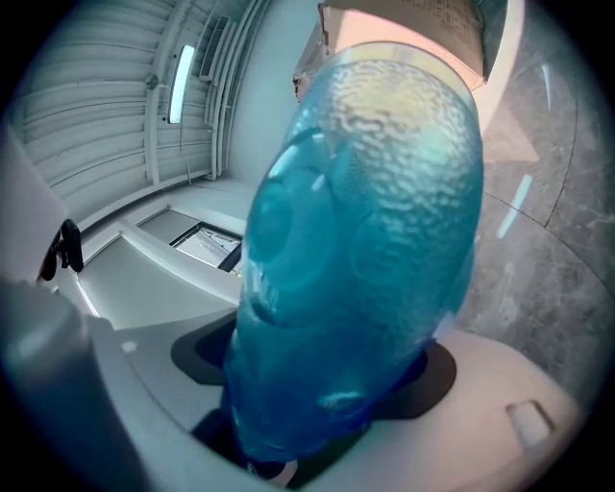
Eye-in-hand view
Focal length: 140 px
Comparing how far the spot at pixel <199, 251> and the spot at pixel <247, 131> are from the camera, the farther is the spot at pixel <247, 131>.
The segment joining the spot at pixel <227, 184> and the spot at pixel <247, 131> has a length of 1.1 meters.
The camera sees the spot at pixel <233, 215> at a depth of 1.7 meters.
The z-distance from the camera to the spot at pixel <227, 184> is 2.5 meters.
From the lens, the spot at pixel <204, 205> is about 1.7 meters away.
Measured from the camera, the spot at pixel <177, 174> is 1.9 meters away.
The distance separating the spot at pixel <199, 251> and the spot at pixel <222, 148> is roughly 2.1 meters.
